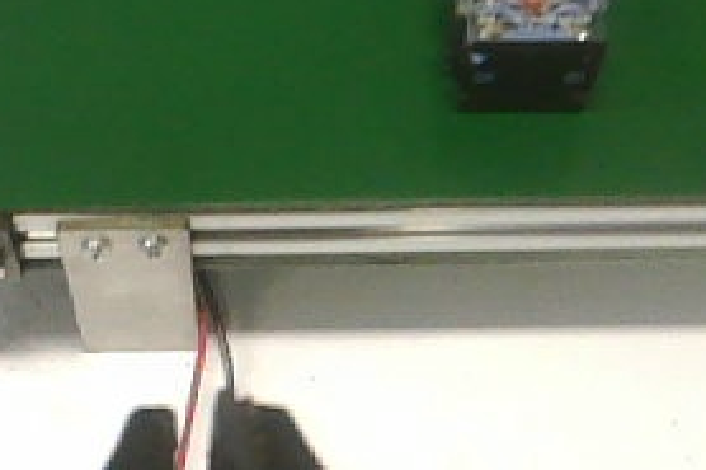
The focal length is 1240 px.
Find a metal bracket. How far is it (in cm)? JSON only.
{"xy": [125, 268], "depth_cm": 32.2}
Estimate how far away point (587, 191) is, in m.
0.307
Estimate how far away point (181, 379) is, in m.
0.359
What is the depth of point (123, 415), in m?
0.354
